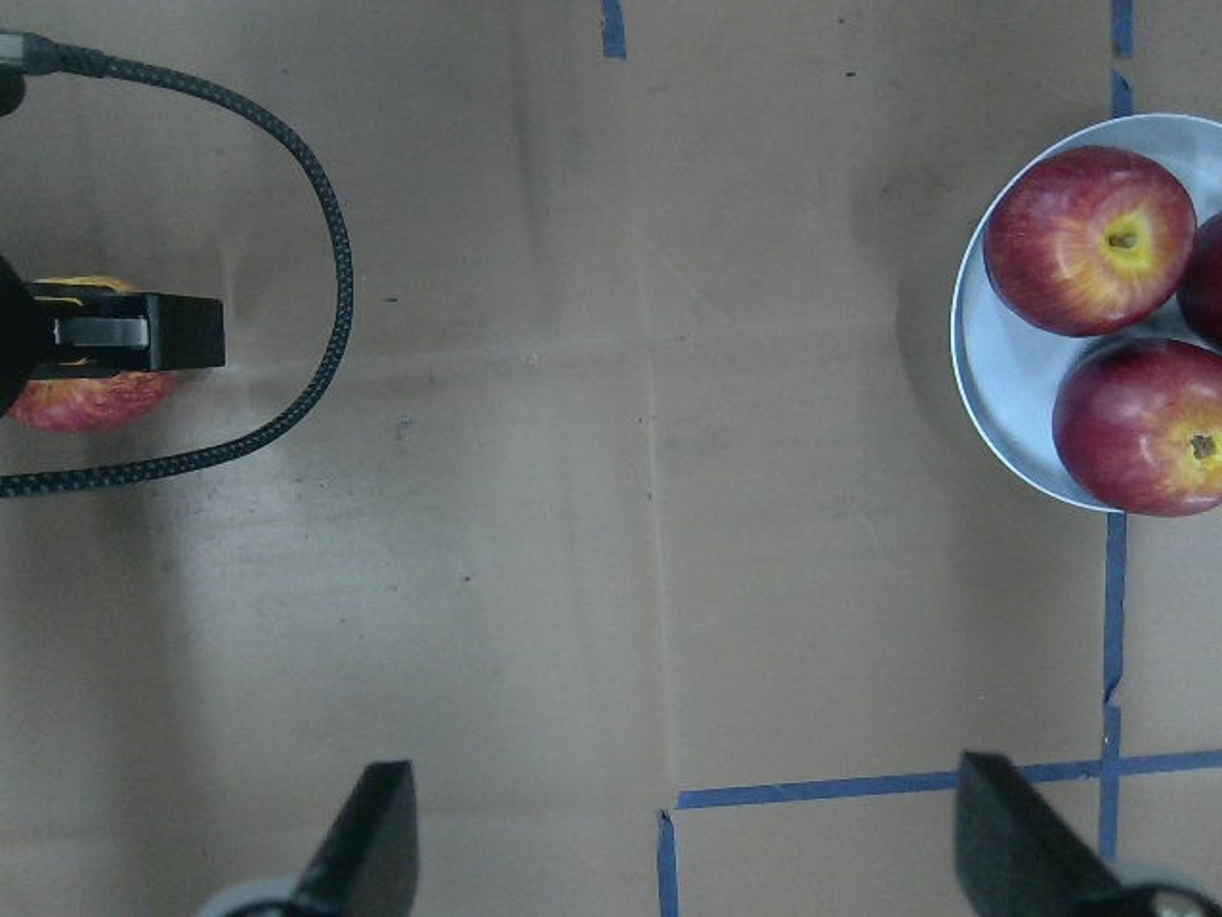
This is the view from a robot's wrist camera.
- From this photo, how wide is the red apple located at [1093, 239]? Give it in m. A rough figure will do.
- 0.08 meters
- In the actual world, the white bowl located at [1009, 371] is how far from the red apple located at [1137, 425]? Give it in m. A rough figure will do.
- 0.07 meters
